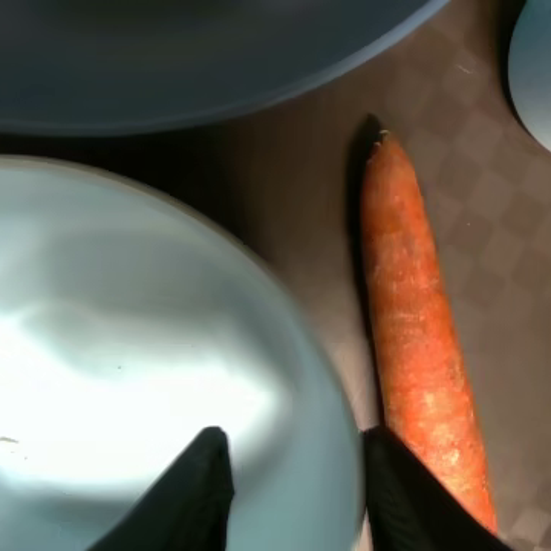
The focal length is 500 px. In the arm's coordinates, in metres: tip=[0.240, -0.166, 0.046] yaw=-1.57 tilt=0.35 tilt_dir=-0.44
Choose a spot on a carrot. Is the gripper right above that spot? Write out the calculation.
Carrot: at (426, 392)
Spot straight below the gripper: (273, 392)
Error right in the picture ≈ 0.040 m
Error up in the picture ≈ -0.001 m
Picture right, in the arm's axes = (cos(yaw), sin(yaw)) = (cos(-1.57), sin(-1.57)) = (0.001, -1.000)
Picture up, in the arm's axes = (-sin(yaw), cos(yaw)) = (1.000, 0.001)
Move = error right · picture right + error up · picture up = 0.040 · (0.001, -1.000) + (-0.001) · (1.000, 0.001) = (-0.001, -0.040) m
New position = tip + move = (0.240, -0.166) + (-0.001, -0.040) = (0.239, -0.206) m
Distance to move = √((-0.001)² + (-0.040)²) = 0.040 m
Lined up (within 0.02 m)? 0.040 ≥ 0.02, so no
